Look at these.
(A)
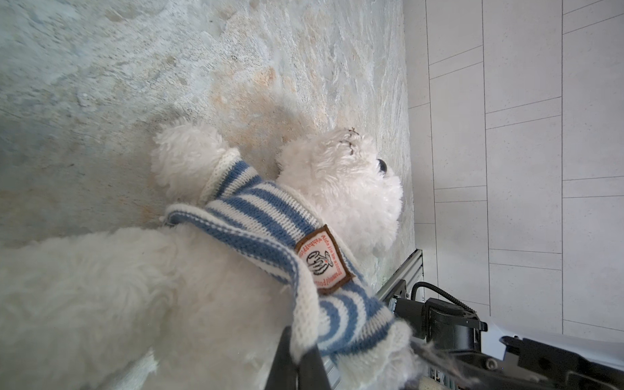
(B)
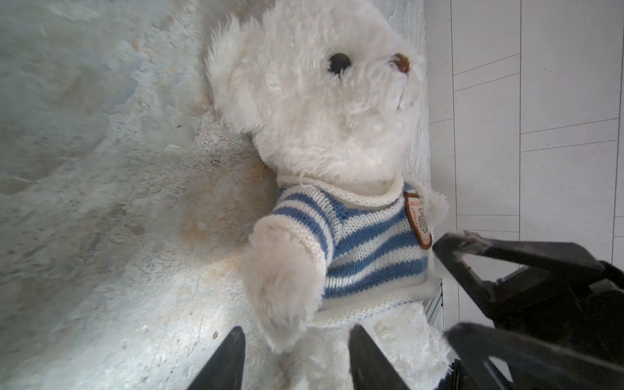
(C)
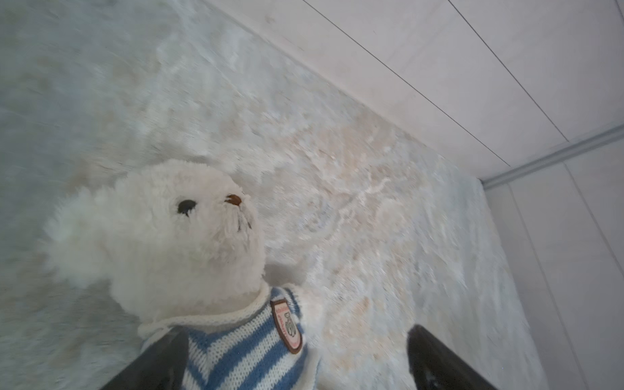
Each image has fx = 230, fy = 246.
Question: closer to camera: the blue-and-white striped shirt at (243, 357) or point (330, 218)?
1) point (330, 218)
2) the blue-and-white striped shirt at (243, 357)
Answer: 2) the blue-and-white striped shirt at (243, 357)

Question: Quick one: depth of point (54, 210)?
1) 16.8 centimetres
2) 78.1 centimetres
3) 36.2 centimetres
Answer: 1) 16.8 centimetres

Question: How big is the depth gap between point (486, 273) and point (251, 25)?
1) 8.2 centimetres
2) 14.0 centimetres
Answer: 2) 14.0 centimetres

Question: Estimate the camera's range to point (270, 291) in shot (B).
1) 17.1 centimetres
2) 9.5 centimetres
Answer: 2) 9.5 centimetres

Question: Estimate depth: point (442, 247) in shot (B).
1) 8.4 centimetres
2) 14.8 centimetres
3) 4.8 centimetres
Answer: 2) 14.8 centimetres

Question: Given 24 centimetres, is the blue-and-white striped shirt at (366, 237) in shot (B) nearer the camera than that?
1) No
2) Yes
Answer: 2) Yes

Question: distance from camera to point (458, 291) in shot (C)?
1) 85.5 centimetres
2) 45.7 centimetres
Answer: 2) 45.7 centimetres

